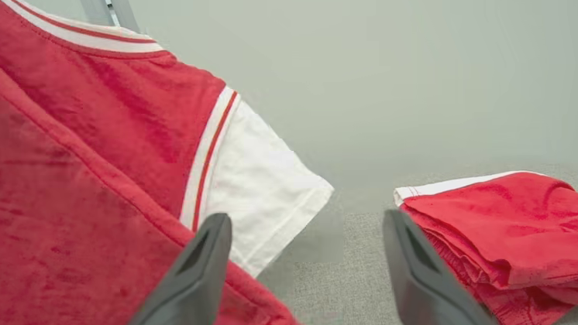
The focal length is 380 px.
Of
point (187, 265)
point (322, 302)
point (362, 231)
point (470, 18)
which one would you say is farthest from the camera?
point (470, 18)

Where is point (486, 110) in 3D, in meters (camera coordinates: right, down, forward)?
(0.391, -0.103, 0.758)

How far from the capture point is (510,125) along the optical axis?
2.517ft

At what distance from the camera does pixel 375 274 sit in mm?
318

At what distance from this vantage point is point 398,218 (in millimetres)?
100

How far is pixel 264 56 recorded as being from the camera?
727 mm

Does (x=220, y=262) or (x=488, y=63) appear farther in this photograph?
(x=488, y=63)

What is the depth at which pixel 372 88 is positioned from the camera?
2.447ft

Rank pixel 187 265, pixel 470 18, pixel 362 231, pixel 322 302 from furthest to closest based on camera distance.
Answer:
pixel 470 18
pixel 362 231
pixel 322 302
pixel 187 265

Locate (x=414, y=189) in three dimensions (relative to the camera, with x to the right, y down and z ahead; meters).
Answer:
(0.117, 0.026, 0.353)

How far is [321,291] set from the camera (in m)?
0.311

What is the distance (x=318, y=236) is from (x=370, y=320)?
13.1 centimetres

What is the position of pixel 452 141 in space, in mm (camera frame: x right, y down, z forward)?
(334, -43, 780)

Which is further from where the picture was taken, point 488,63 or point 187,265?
point 488,63

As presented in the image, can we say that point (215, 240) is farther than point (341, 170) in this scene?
No

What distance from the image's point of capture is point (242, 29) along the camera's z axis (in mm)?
711

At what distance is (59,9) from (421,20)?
2.138 feet

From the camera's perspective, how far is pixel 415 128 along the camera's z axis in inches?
30.39

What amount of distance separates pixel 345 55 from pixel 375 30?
0.067m

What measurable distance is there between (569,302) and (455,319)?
223 mm

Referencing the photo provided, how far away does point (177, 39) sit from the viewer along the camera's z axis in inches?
28.23

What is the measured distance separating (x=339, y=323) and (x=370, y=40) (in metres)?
0.569

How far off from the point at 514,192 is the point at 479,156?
50.3 centimetres
